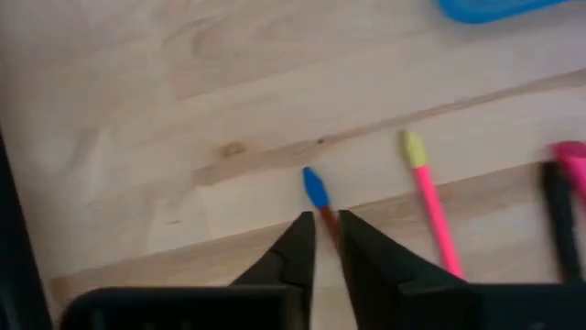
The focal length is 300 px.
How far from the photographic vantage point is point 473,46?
18.6 cm

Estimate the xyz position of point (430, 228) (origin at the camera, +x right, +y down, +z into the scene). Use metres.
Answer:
(0.086, 0.038, 0.188)

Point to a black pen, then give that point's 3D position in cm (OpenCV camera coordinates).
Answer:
(558, 215), at (15.8, 2.8, 17.5)

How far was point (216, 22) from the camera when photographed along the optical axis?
8.44 inches

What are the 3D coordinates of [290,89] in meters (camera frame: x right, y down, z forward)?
(-0.003, -0.054, 0.204)

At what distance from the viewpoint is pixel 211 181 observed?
212 mm

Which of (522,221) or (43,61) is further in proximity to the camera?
(43,61)

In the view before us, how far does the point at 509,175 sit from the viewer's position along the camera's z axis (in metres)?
0.18

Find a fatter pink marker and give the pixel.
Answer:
(572,165)

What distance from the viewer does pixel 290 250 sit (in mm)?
74

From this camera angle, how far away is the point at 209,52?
0.704ft

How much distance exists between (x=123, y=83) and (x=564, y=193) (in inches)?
12.09

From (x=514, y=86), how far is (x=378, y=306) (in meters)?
0.18

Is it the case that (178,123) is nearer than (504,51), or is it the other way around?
(504,51)

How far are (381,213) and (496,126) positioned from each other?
89mm

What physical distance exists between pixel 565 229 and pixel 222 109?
23.0cm

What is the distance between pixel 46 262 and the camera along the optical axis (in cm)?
21.8

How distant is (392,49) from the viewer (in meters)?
0.19
